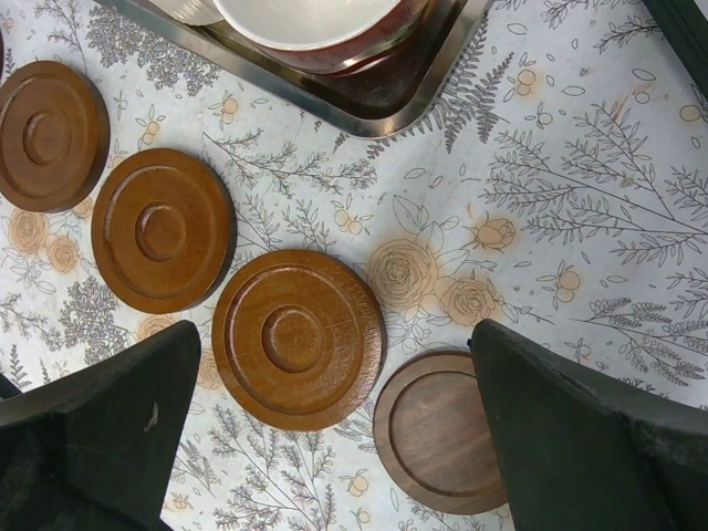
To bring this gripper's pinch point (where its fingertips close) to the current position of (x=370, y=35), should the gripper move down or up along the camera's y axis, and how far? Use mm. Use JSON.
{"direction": "up", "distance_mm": 116}

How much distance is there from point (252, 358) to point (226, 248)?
7.1 cm

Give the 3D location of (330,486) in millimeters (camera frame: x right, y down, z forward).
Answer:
(-15, 135, 289)

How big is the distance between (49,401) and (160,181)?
25.3cm

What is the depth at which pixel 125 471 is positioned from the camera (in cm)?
9.6

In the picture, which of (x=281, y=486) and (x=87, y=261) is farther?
(x=87, y=261)

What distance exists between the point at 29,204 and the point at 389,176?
26.9 centimetres

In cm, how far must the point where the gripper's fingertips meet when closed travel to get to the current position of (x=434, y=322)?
13.3

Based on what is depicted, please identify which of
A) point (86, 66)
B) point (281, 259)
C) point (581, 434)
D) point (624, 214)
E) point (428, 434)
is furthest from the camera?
point (86, 66)

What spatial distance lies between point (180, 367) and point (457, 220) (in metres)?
0.18

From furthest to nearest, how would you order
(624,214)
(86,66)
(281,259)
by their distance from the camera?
(86,66) → (281,259) → (624,214)

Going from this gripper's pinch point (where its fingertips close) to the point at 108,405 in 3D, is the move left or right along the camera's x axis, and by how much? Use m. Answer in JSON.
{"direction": "left", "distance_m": 0.041}

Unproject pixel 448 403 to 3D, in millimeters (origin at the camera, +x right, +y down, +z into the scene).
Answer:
(52, 76, 264)

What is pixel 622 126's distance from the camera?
24.4 centimetres

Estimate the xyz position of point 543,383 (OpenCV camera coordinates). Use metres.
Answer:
(0.039, 0.024, 0.099)

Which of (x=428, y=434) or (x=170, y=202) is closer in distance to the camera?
(x=428, y=434)

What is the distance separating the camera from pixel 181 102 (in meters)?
0.32

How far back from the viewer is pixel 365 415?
28.2 cm

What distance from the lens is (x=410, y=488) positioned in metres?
0.27

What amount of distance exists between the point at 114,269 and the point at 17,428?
28.3 centimetres

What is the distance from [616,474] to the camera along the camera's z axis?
0.07 meters

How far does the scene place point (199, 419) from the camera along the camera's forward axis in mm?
315

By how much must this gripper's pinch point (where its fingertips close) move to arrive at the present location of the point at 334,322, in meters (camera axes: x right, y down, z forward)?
(-0.005, 0.013, 0.130)

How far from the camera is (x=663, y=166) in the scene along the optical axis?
0.784ft

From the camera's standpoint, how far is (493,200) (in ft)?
0.86

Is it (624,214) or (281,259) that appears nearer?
(624,214)

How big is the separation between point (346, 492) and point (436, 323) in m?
0.12
